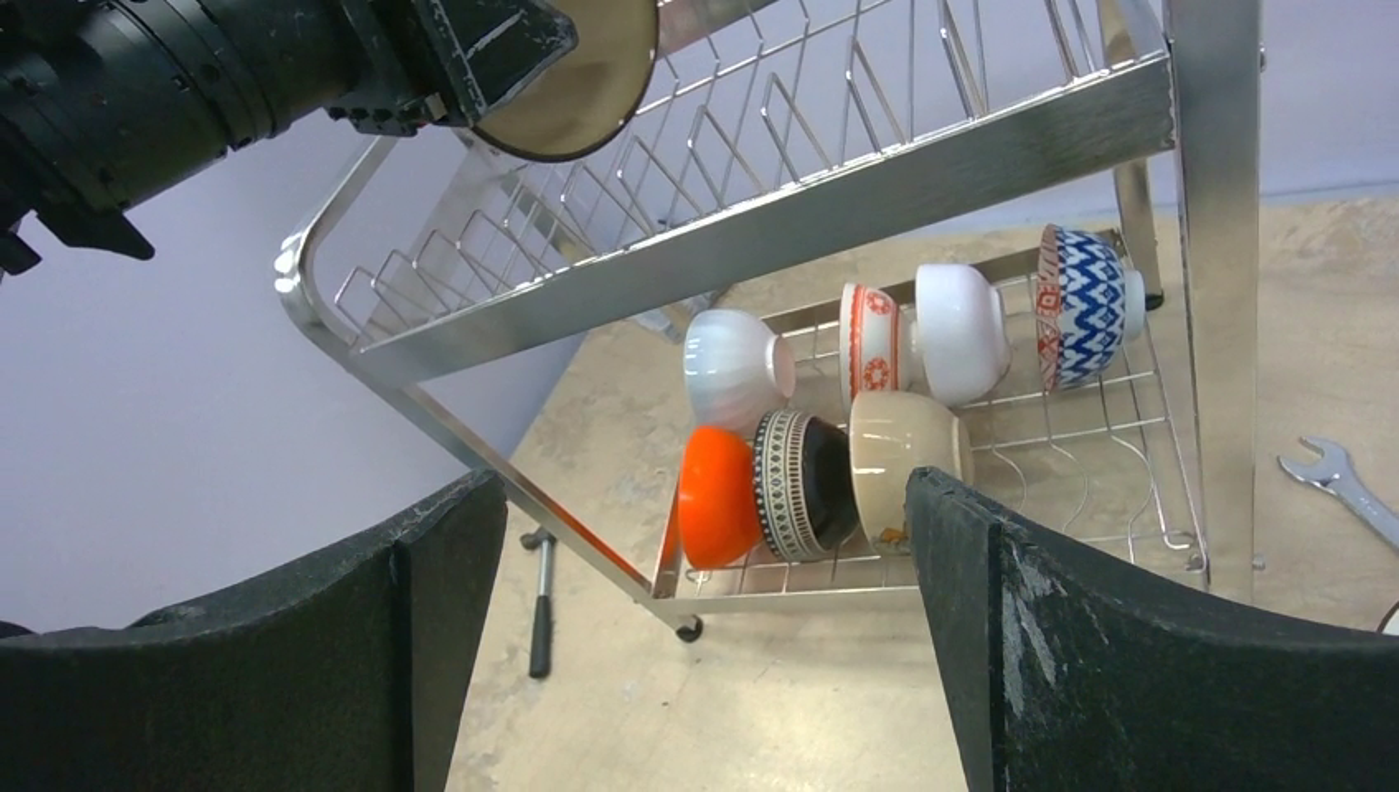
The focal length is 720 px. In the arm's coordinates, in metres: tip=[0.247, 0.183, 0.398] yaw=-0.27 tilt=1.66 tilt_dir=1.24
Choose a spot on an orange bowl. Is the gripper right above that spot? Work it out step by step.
Orange bowl: pixel (716, 504)
Where the gripper would land: below the picture
Gap right in the picture ≈ -0.147 m
Gap up in the picture ≈ 0.219 m
Picture right, in the arm's axes = (cos(yaw), sin(yaw)) = (cos(-0.27), sin(-0.27)) = (0.964, -0.267)
Picture up, in the arm's axes = (-sin(yaw), cos(yaw)) = (0.267, 0.964)
Move = gap right × picture right + gap up × picture up = -0.147 × (0.964, -0.267) + 0.219 × (0.267, 0.964) = (-0.083, 0.250) m
Goal = tip + move = (0.247, 0.183) + (-0.083, 0.250) = (0.164, 0.433) m
Distance to move = √((-0.083)² + 0.250²) = 0.263 m
Lined up (within 0.02 m)? 0.263 ≥ 0.02, so no
